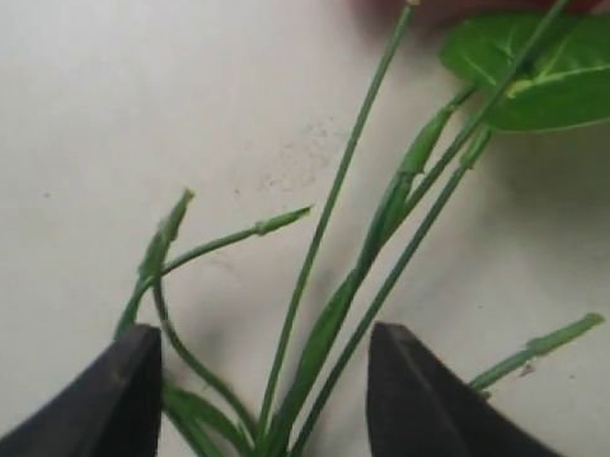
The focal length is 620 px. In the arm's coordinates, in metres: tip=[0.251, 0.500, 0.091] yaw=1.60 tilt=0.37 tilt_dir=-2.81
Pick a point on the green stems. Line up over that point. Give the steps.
Green stems: at (329, 305)
Going straight down, the gripper lands at: (294, 292)
Offset right in the picture: about 0.012 m
Offset up in the picture: about -0.004 m
Picture right, in the arm's axes = (cos(yaw), sin(yaw)) = (cos(1.60), sin(1.60)) = (-0.029, 1.000)
Picture up, in the arm's axes = (-sin(yaw), cos(yaw)) = (-1.000, -0.029)
Move = offset right * picture right + offset up * picture up = 0.012 * (-0.029, 1.000) + (-0.004) * (-1.000, -0.029) = (0.004, 0.012) m
Goal = tip + move = (0.251, 0.500) + (0.004, 0.012) = (0.255, 0.512) m
Distance to move = sqrt(0.004^2 + 0.012^2) = 0.013 m
Lined up before moving (within 0.02 m)? 0.013 < 0.02, so yes
